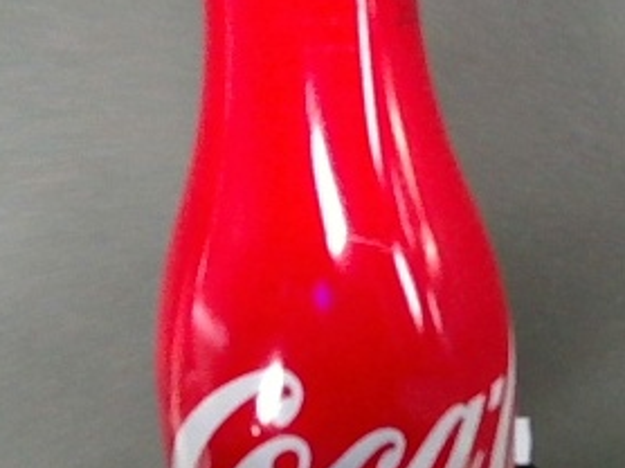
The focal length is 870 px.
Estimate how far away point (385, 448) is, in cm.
10.3
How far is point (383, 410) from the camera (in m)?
0.102
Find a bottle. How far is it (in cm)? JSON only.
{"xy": [338, 370], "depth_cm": 10.0}
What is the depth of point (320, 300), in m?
0.100
